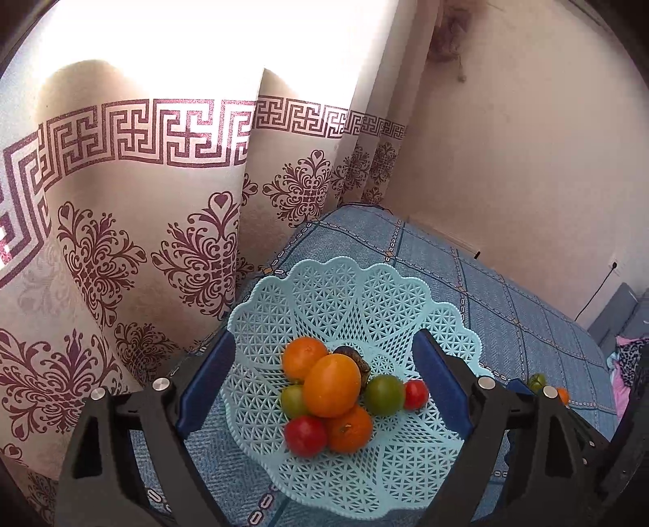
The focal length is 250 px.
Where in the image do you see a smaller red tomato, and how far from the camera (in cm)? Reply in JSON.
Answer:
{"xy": [416, 394], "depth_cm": 17.6}

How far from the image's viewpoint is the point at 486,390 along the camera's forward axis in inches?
2.40

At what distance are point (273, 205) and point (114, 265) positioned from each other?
0.26m

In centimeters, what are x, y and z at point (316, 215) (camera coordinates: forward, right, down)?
(41.8, -0.8, -8.6)

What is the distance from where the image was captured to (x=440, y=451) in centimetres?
13.4

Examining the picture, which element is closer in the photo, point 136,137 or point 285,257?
point 136,137

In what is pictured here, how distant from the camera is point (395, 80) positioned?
18.08 inches

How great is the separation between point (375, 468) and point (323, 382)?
0.08 metres

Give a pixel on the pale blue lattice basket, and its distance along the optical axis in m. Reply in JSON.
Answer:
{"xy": [349, 292], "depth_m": 0.241}

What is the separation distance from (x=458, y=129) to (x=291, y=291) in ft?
3.63

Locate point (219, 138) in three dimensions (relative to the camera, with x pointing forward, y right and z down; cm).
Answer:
(14.2, -6.9, -8.6)

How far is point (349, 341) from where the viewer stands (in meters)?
0.23

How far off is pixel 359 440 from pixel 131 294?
0.27 metres

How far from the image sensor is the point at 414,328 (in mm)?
232

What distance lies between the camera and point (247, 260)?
1.423ft

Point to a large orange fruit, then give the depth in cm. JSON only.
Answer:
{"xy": [332, 385], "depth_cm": 13.7}

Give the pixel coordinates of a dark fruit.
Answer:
(353, 355)

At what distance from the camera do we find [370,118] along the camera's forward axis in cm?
50.7

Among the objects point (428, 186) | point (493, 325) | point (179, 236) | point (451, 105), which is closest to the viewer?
point (179, 236)

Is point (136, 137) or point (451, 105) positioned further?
point (451, 105)

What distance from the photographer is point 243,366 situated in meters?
0.15

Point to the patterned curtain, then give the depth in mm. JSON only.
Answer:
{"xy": [122, 227], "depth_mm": 173}
